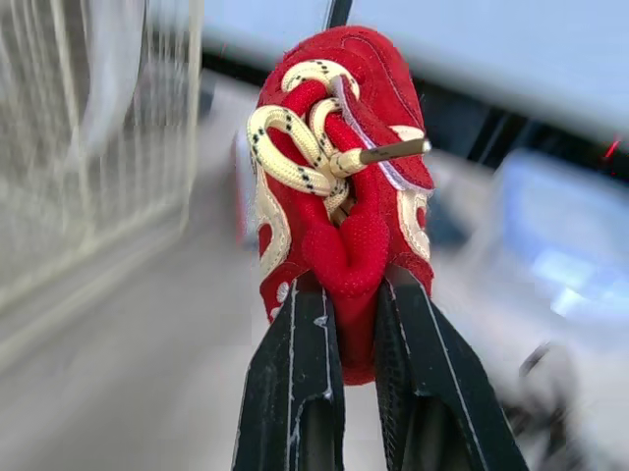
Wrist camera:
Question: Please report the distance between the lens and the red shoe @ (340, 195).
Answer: About 0.095 m

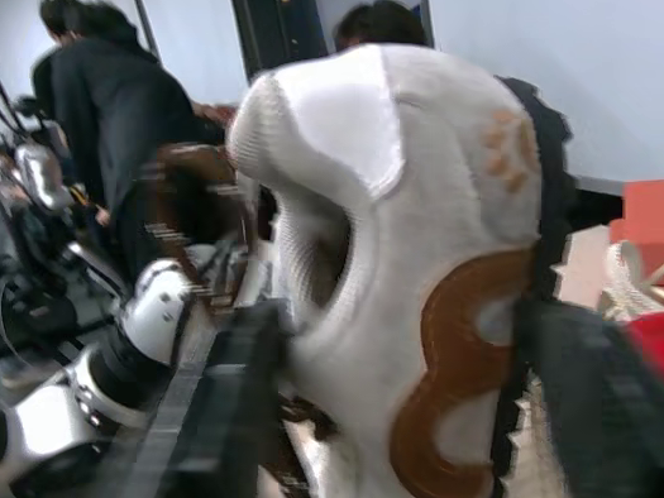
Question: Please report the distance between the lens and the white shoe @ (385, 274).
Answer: About 0.088 m

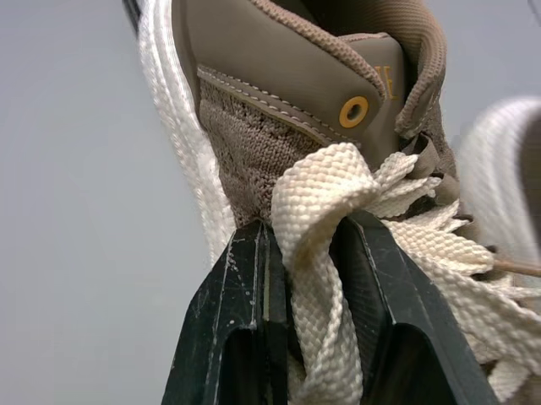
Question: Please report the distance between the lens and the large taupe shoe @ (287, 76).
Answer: About 0.076 m

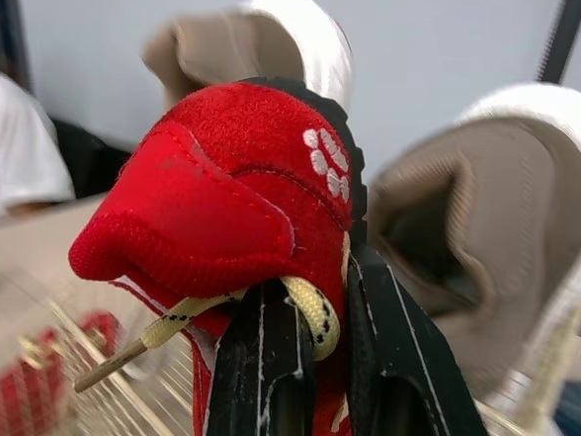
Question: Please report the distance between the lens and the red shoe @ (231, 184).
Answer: About 0.067 m

